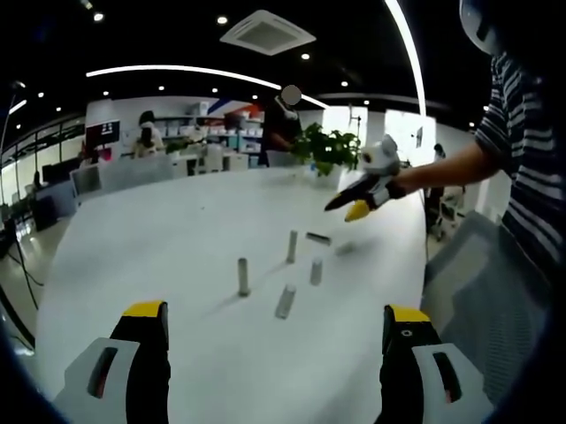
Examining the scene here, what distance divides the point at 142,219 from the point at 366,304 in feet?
1.87

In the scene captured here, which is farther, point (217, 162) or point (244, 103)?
point (244, 103)

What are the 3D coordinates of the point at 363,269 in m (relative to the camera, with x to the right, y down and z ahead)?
(0.153, 0.092, 0.306)

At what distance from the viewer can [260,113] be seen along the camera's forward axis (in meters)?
4.84

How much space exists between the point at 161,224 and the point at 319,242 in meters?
0.39

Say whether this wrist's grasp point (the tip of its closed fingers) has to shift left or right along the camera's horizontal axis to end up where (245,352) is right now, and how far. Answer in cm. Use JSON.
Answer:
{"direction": "left", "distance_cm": 3.9}

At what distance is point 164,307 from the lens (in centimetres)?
8.5

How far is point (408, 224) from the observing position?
522 millimetres

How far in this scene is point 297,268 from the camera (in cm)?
30.9

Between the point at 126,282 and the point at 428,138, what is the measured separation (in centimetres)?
522.7

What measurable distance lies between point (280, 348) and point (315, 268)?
0.519 feet

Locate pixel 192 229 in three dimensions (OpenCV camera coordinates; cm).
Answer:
(-20.6, 2.4, 41.2)

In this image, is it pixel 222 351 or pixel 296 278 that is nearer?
pixel 222 351

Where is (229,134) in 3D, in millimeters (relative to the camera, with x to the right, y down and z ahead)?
(-1116, -1902, 3806)

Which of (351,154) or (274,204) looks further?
(351,154)

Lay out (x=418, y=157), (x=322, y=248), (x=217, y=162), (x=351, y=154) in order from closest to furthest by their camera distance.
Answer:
(x=322, y=248), (x=351, y=154), (x=217, y=162), (x=418, y=157)

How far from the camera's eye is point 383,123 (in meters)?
4.03

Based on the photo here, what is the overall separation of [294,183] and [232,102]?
490.0 centimetres

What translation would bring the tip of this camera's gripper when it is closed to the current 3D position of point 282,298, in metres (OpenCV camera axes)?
(0.001, 0.048, 0.122)

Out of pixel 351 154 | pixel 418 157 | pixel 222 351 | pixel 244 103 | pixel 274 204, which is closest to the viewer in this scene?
pixel 222 351

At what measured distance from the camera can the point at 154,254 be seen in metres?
0.30

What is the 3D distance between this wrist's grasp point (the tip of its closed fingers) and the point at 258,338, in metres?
0.10

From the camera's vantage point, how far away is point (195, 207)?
553 mm

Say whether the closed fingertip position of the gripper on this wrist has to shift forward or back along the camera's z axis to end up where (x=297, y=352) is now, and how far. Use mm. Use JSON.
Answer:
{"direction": "forward", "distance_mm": 48}

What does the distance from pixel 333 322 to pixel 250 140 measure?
4881 mm

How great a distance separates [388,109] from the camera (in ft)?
12.44

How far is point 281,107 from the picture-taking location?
133.5 centimetres
